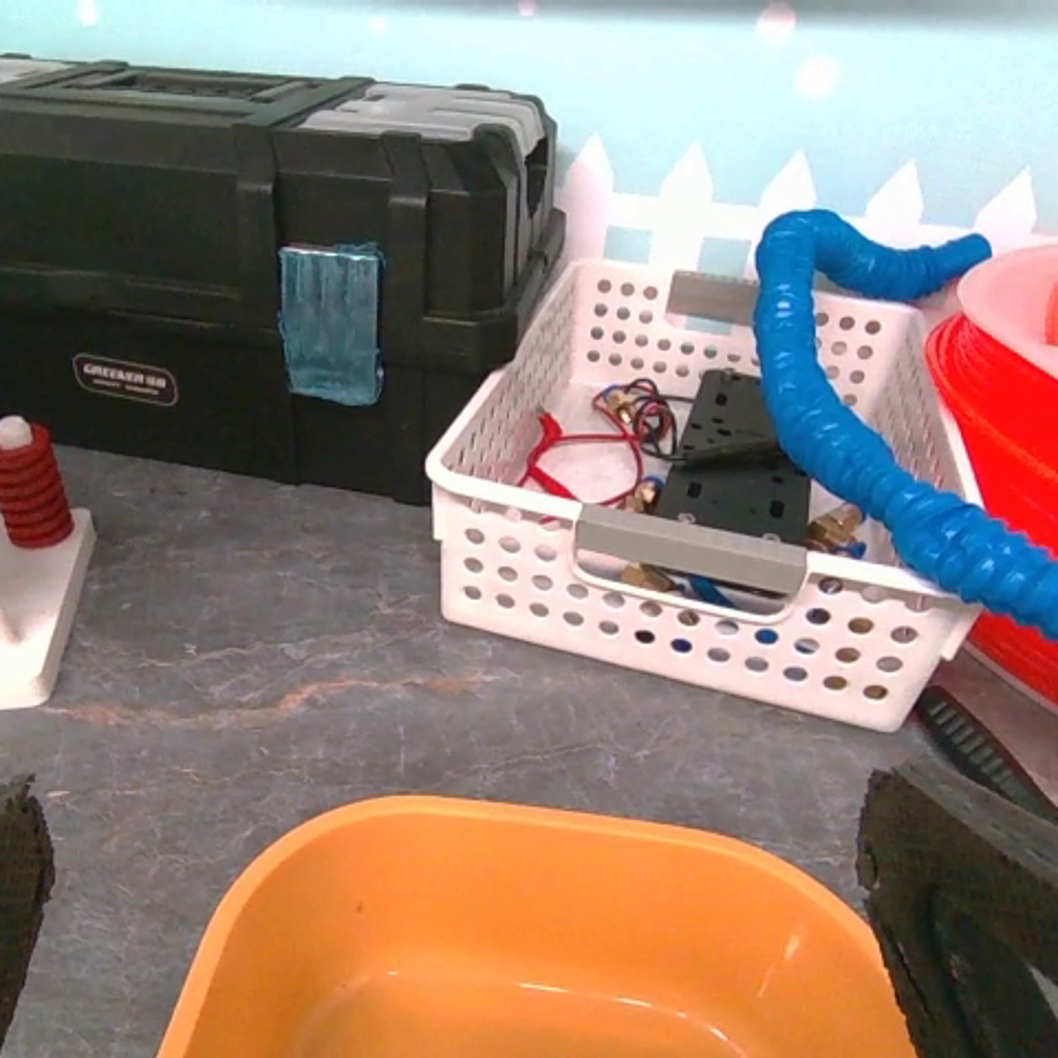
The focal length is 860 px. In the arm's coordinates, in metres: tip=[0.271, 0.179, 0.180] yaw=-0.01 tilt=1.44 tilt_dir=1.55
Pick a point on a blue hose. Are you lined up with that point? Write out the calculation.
Blue hose: at (913, 510)
Going straight down, the gripper lands: below the image
Offset right in the image ≈ 0.159 m
Offset up in the image ≈ 0.173 m
Image right, in the arm's axes = (cos(yaw), sin(yaw)) = (cos(-0.01), sin(-0.01)) = (1.000, -0.010)
Image up, in the arm's axes = (-sin(yaw), cos(yaw)) = (0.010, 1.000)
Move = offset right × image right + offset up × image up = 0.159 × (1.000, -0.010) + 0.173 × (0.010, 1.000) = (0.161, 0.171) m
New position = tip + move = (0.271, 0.179) + (0.161, 0.171) = (0.432, 0.350) m
Distance to move = √(0.161² + 0.171²) = 0.235 m
Lined up (within 0.02 m)? 0.235 ≥ 0.02, so no
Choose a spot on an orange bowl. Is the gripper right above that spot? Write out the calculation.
Orange bowl: at (538, 951)
Going straight down, the gripper lands: below the image
Offset right in the image ≈ 0.036 m
Offset up in the image ≈ 0.071 m
Image right, in the arm's axes = (cos(yaw), sin(yaw)) = (cos(-0.01), sin(-0.01)) = (1.000, -0.010)
Image up, in the arm's axes = (-sin(yaw), cos(yaw)) = (0.010, 1.000)
Move = offset right × image right + offset up × image up = 0.036 × (1.000, -0.010) + 0.071 × (0.010, 1.000) = (0.037, 0.071) m
New position = tip + move = (0.271, 0.179) + (0.037, 0.071) = (0.308, 0.250) m
Distance to move = √(0.037² + 0.071²) = 0.080 m
Lined up (within 0.02 m)? 0.080 ≥ 0.02, so no
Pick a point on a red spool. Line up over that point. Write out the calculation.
Red spool: at (1054, 441)
Going straight down, the gripper lands: below the image
Offset right in the image ≈ 0.241 m
Offset up in the image ≈ 0.227 m
Image right, in the arm's axes = (cos(yaw), sin(yaw)) = (cos(-0.01), sin(-0.01)) = (1.000, -0.010)
Image up, in the arm's axes = (-sin(yaw), cos(yaw)) = (0.010, 1.000)
Move = offset right × image right + offset up × image up = 0.241 × (1.000, -0.010) + 0.227 × (0.010, 1.000) = (0.243, 0.225) m
New position = tip + move = (0.271, 0.179) + (0.243, 0.225) = (0.514, 0.404) m
Distance to move = √(0.243² + 0.225²) = 0.331 m
Already lined up (within 0.02 m)? 0.331 ≥ 0.02, so no
